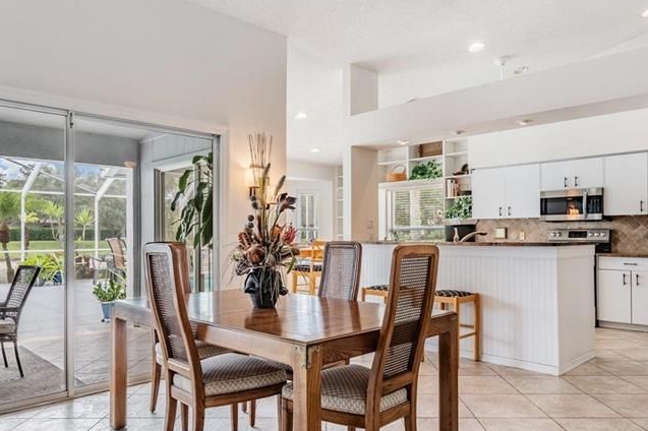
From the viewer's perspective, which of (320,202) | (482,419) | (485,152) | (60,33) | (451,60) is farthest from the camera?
(320,202)

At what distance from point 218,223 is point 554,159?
14.1 ft

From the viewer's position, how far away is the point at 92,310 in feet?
11.8

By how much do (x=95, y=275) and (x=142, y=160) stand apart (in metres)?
1.03

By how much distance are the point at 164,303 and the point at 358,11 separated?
323 centimetres

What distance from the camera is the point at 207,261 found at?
4.42 meters

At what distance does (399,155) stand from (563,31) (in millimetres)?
4085

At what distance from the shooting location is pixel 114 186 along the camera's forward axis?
3.80 metres

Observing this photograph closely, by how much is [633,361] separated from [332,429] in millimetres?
3006

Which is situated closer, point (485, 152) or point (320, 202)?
point (485, 152)

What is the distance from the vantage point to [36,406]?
317cm

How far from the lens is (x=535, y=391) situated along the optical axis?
3335 mm

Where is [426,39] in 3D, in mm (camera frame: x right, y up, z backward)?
(1055, 1798, -4981)

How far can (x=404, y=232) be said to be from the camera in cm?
834

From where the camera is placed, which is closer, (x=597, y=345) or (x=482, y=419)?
(x=482, y=419)

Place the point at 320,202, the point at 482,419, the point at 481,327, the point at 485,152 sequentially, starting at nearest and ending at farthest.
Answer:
the point at 482,419, the point at 481,327, the point at 485,152, the point at 320,202

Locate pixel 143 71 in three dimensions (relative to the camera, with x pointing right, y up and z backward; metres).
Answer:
(-1.43, 1.13, -3.86)

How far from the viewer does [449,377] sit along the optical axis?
2.24 metres

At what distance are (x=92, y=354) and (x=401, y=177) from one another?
233 inches

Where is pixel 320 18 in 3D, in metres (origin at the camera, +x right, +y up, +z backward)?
(-0.03, 1.80, -4.49)

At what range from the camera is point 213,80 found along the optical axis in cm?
433

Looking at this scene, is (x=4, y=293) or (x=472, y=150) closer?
(x=4, y=293)

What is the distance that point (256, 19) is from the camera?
4.52 meters
